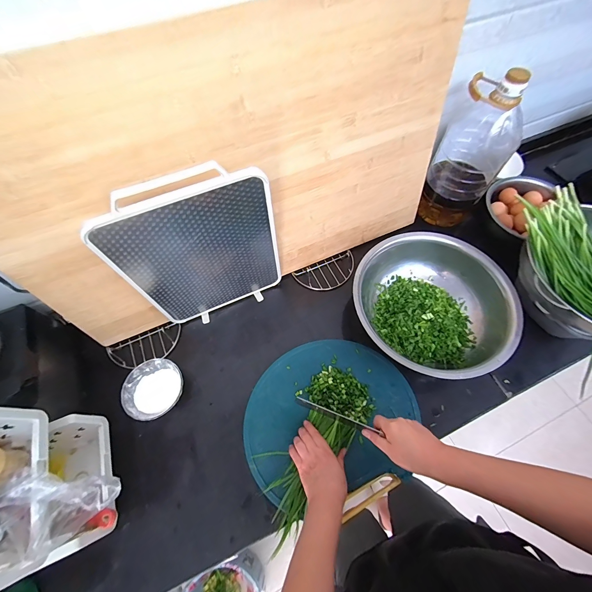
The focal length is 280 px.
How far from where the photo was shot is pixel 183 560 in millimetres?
496

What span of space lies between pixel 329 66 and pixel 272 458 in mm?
707

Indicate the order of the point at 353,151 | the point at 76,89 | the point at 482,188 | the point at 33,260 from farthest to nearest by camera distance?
the point at 482,188 > the point at 353,151 > the point at 33,260 > the point at 76,89

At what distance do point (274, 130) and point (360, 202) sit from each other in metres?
0.287

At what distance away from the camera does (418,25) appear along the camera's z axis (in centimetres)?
46.0

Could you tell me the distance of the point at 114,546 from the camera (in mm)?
506

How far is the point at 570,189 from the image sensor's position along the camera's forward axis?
594mm

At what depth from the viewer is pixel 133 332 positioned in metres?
0.660

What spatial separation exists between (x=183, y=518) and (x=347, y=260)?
2.216ft

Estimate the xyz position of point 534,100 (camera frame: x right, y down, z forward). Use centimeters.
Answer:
(75.8, -62.2, 88.8)

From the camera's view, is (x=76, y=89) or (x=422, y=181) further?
(x=422, y=181)

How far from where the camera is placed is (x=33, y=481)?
365 millimetres

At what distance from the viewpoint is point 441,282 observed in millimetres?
717

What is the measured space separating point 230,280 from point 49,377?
0.428 metres

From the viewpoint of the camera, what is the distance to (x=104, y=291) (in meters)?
0.561

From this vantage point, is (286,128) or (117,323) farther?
(117,323)

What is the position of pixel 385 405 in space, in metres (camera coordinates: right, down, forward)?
(0.192, 0.234, 0.599)

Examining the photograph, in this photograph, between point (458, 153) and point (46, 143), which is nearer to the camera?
point (46, 143)

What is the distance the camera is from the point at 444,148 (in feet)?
2.246

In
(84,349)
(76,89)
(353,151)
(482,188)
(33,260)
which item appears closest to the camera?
(76,89)

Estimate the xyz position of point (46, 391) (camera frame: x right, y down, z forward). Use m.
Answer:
(-0.515, 0.197, 0.577)

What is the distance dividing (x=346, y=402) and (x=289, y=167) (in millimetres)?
482

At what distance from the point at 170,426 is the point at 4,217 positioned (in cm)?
47.2
